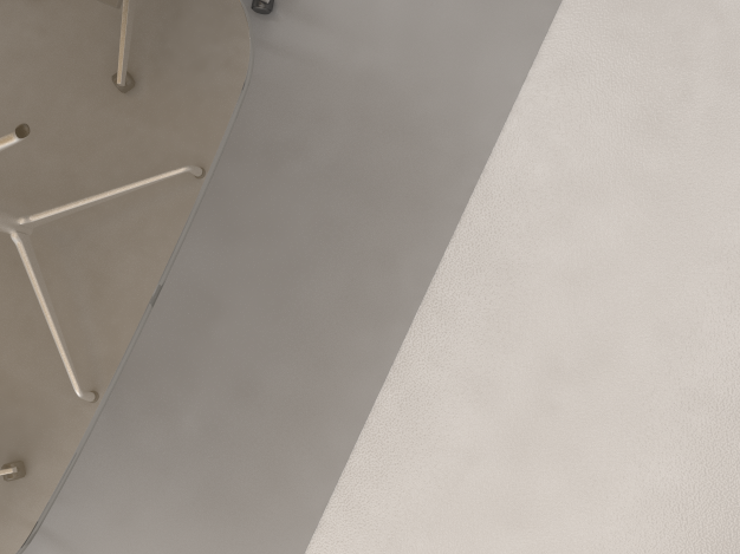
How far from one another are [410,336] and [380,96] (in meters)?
0.63

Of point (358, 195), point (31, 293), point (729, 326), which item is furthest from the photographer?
point (358, 195)

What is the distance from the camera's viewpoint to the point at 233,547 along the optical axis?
8.68 ft

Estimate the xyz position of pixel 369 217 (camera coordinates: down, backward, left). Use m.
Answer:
(-0.15, -2.68, 0.00)

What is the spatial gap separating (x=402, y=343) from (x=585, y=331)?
45 cm

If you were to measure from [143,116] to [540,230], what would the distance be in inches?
41.7

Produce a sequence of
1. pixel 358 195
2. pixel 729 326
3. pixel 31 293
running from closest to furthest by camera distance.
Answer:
pixel 31 293 < pixel 729 326 < pixel 358 195

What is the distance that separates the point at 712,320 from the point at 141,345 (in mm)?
1440

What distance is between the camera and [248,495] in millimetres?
2655

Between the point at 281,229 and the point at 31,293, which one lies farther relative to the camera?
the point at 281,229

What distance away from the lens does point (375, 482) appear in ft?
8.57

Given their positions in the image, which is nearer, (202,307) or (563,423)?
(563,423)

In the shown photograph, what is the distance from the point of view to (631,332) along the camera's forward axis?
2555mm

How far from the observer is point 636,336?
8.37 feet

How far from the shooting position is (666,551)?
8.17 ft

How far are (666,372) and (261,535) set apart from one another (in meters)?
1.08

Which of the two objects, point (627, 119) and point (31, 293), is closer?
point (31, 293)

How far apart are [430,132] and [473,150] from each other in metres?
0.12

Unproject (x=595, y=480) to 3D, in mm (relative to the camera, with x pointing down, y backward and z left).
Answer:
(491, -2533, -544)

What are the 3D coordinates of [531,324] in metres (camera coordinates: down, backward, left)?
(0.12, -2.59, -0.40)

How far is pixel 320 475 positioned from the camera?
263 centimetres

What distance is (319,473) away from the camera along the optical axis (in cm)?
263

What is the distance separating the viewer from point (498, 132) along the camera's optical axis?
265 centimetres
